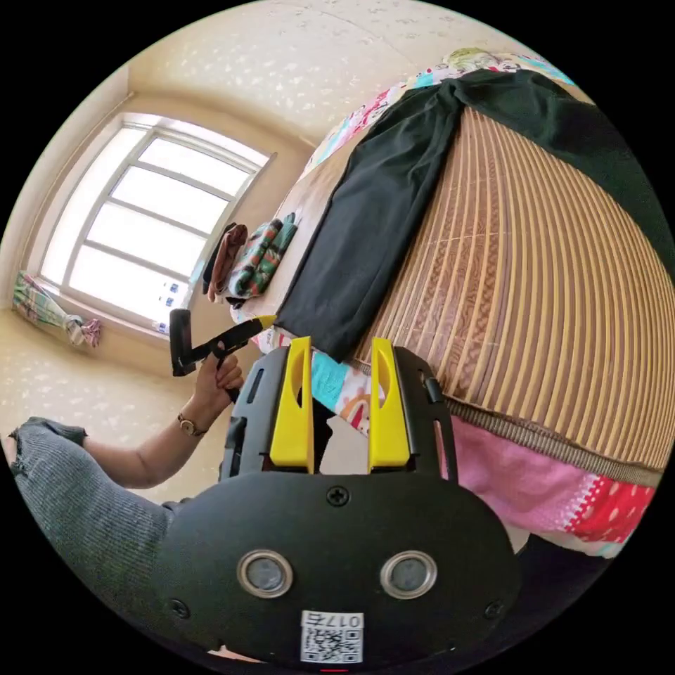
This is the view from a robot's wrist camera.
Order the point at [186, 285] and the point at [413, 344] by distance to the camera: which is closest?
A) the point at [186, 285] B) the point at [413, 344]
B)
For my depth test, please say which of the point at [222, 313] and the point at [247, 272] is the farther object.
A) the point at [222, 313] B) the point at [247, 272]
A)
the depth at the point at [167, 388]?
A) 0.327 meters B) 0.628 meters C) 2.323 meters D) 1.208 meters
D)
